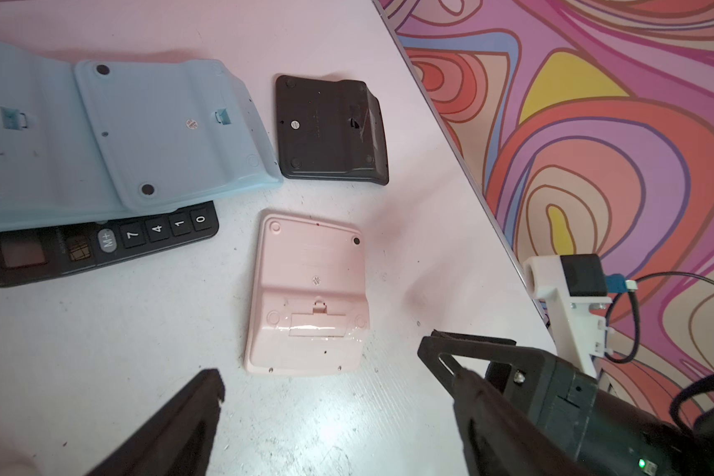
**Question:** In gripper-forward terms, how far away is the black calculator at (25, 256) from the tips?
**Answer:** 9.4 centimetres

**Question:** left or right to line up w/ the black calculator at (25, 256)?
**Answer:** left

